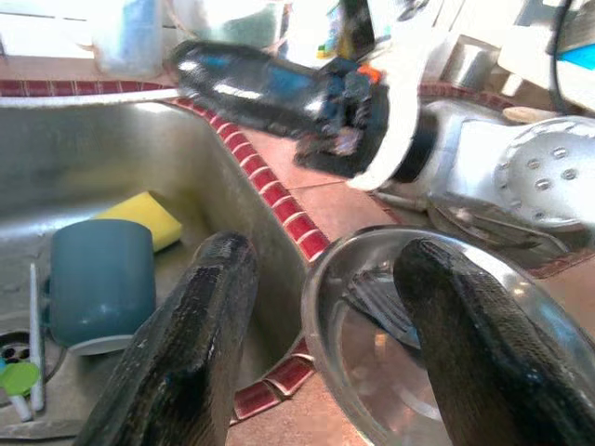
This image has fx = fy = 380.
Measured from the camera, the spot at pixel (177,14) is thirty-four centimetres away.
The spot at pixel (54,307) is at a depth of twenty-nine centimetres.
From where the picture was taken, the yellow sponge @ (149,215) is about forty centimetres away.
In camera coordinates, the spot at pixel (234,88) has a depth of fifteen centimetres.
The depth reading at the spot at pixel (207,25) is thirty-three centimetres.
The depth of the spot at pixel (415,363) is eighteen centimetres.
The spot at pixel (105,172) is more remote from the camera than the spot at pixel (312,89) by twenty-three centimetres.
